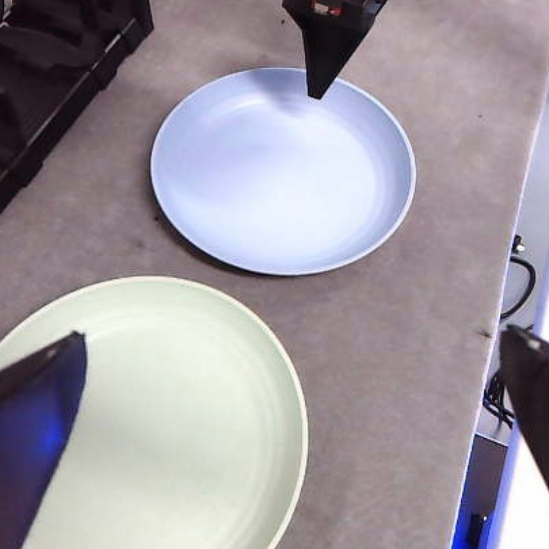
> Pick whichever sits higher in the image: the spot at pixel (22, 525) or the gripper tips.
the gripper tips
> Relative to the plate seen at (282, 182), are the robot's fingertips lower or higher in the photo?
lower
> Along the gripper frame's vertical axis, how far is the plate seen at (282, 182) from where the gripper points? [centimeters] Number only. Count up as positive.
-6.5
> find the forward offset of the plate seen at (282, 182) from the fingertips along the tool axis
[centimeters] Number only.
34.6
